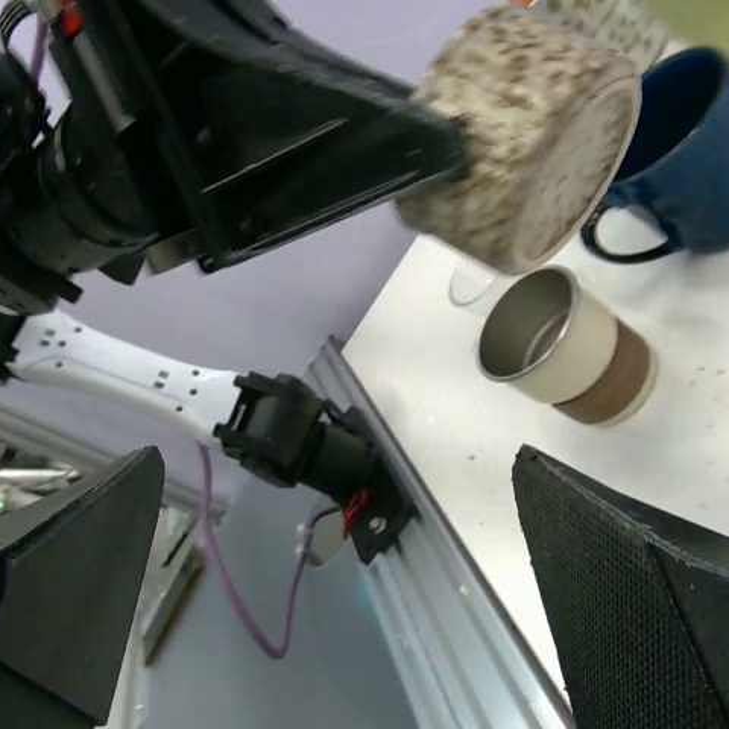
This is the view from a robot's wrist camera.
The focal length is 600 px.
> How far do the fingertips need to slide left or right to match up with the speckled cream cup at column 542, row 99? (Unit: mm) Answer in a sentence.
With respect to the gripper tips, the lateral displacement of the speckled cream cup at column 542, row 99 is 52 millimeters right.
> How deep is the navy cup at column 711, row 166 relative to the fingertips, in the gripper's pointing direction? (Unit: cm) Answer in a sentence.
The gripper's remaining advance to be level with the navy cup at column 711, row 166 is 20.3 centimeters.
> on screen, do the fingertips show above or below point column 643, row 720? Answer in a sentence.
In the shot, the fingertips are above point column 643, row 720.
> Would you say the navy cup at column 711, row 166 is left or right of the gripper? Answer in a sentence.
To bring the tool in line with the navy cup at column 711, row 166, nudge it right.
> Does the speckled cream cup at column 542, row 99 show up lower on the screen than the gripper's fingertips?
No.
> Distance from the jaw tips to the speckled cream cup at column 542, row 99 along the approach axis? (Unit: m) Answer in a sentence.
Projected onto the approach axis, the distance from the fingertips to the speckled cream cup at column 542, row 99 comes to 0.064 meters.
